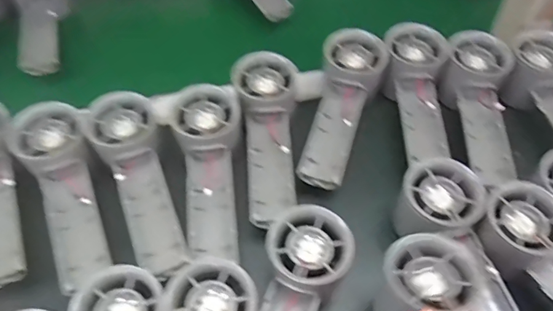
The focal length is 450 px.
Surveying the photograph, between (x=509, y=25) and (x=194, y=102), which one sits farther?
(x=509, y=25)

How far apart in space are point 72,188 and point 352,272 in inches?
9.42

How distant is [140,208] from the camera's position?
35.5 centimetres

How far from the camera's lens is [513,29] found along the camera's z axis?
45.1cm

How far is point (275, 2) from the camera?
1.663ft

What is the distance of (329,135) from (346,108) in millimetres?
33

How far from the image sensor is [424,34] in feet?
1.427

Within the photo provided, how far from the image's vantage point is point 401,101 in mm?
423

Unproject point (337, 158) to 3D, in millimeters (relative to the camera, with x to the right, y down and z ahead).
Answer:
(52, 2, 388)

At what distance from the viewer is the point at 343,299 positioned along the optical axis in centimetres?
37.1

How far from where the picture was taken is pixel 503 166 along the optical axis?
0.380m

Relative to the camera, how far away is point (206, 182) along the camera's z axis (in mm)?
369

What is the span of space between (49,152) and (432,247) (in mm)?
299

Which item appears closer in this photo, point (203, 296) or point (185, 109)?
point (203, 296)

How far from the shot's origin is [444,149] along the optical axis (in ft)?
1.263

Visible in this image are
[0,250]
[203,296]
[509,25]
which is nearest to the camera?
[203,296]

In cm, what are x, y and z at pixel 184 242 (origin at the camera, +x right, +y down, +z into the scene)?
(-6.9, 6.5, 33.8)

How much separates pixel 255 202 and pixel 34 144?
185 millimetres

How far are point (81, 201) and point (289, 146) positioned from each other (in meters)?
0.172

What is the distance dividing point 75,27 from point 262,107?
0.658 meters

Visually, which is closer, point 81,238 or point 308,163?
point 81,238

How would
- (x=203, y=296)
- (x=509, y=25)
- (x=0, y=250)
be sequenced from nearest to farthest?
1. (x=203, y=296)
2. (x=0, y=250)
3. (x=509, y=25)

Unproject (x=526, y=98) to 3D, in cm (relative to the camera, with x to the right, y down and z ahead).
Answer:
(23.5, -5.4, 42.6)
